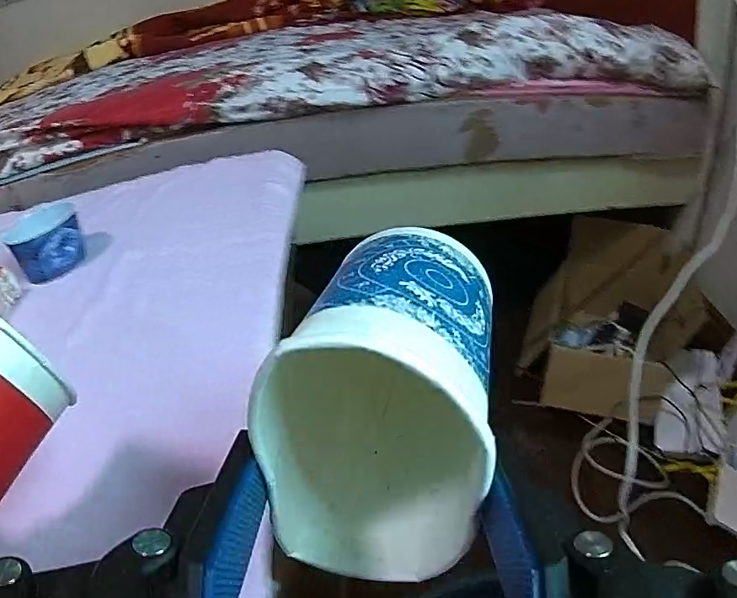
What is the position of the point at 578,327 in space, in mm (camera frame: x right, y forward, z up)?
(384, 895, -51)

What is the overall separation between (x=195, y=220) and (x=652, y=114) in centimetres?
69.6

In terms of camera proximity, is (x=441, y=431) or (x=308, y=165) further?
(x=308, y=165)

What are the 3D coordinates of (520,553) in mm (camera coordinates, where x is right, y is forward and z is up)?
(26, 79, -44)

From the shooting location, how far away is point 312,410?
100 mm

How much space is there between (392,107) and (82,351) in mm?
502

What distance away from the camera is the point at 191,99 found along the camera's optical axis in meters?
0.647

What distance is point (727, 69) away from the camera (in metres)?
0.666

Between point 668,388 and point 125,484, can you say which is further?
point 668,388

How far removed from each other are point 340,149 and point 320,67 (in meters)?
0.123

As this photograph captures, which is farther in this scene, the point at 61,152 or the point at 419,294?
the point at 61,152

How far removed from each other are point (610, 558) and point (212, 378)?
260 millimetres

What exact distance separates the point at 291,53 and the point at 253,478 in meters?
0.851

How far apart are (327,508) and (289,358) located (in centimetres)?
4.2

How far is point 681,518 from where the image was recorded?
59.6 cm

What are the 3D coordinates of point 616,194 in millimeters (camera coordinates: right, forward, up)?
(422, 798, 179)

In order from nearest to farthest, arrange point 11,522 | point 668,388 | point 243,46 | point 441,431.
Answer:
point 441,431, point 11,522, point 668,388, point 243,46

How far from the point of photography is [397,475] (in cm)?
10.7

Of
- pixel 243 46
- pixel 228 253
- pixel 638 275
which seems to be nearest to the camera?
pixel 228 253

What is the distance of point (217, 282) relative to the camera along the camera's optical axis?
38.2 cm

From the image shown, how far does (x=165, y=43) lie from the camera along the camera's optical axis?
4.107 ft

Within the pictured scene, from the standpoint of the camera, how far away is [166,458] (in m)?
0.247

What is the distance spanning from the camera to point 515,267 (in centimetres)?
108.8
